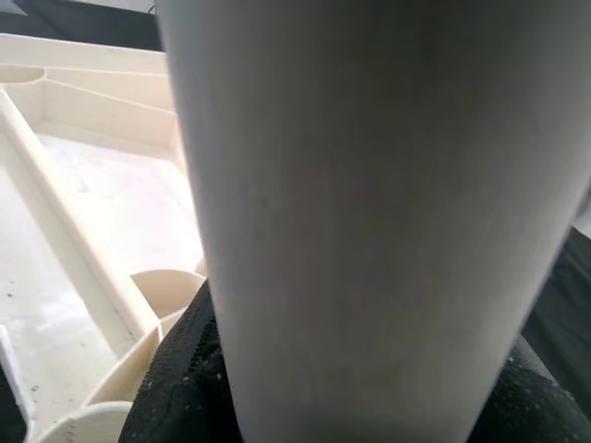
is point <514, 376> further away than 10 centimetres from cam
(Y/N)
N

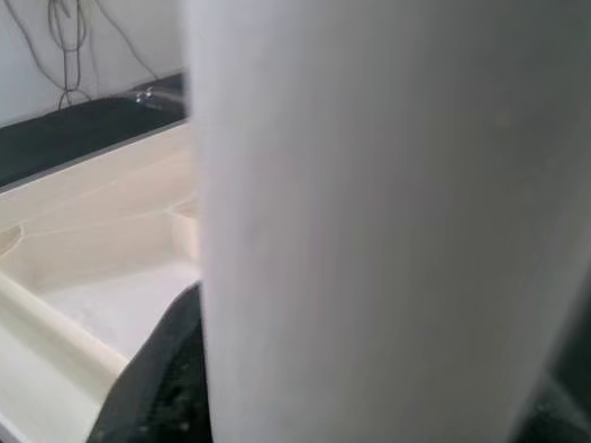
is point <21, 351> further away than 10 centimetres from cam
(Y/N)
Y

